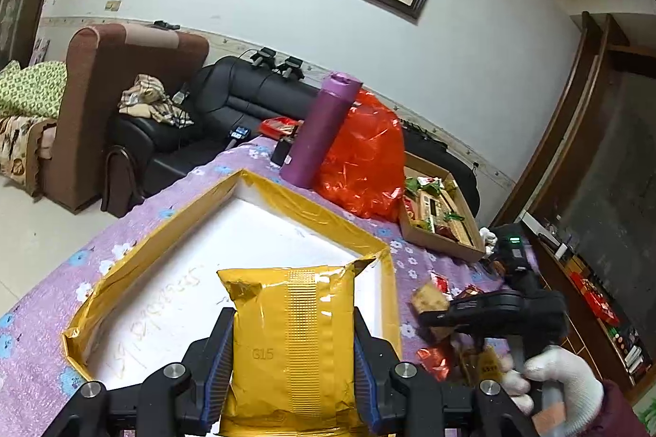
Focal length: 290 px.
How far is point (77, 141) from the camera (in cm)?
97.1
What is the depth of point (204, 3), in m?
1.423
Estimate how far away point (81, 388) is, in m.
0.061
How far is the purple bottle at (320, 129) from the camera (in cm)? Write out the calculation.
Actual span ≈ 6.0 cm
Endpoints: (303, 121), (335, 137)
Span in pixels = sqrt((335 - 303)^2 + (137 - 121)^2) = 36 px
Depth = focal length * actual span / span in pixels = 290 * 6.0 / 36 = 48.3 cm
